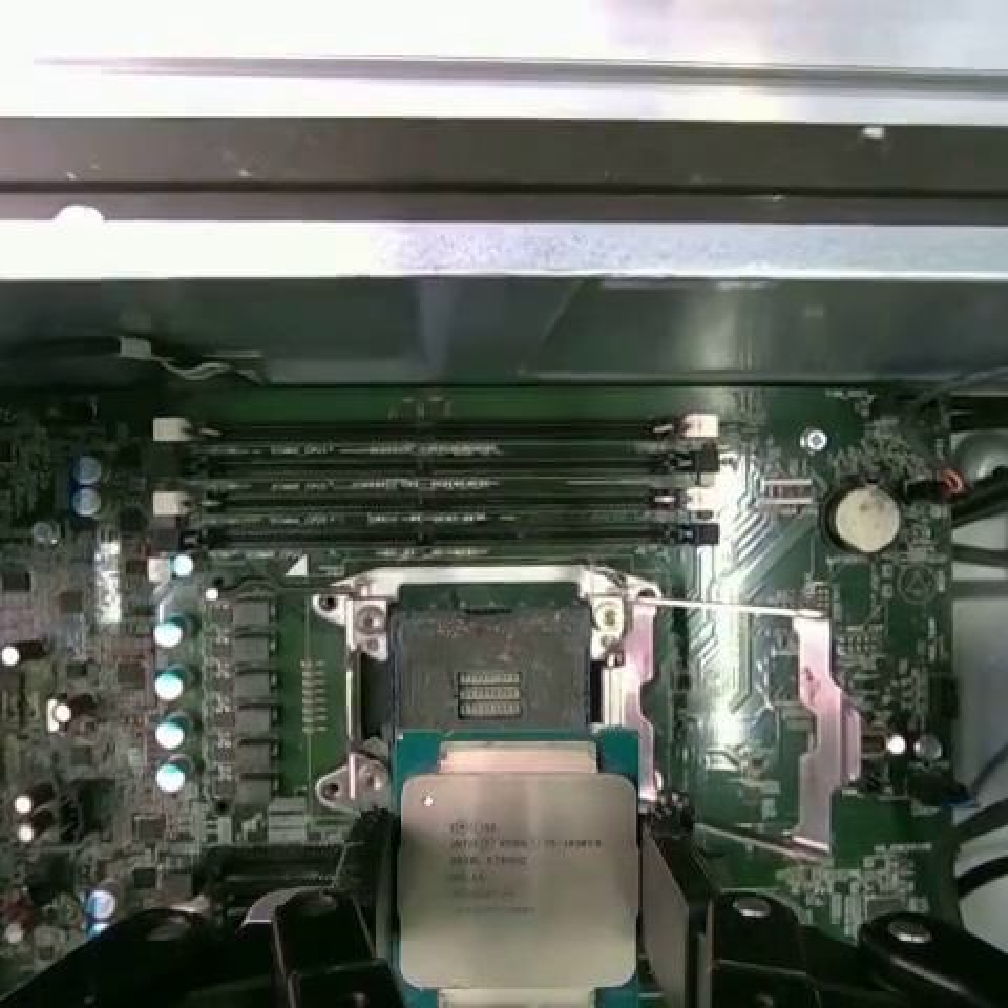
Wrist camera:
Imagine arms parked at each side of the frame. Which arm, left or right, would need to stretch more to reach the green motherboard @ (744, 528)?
Left.

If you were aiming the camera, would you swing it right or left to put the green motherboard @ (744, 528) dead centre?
Right.

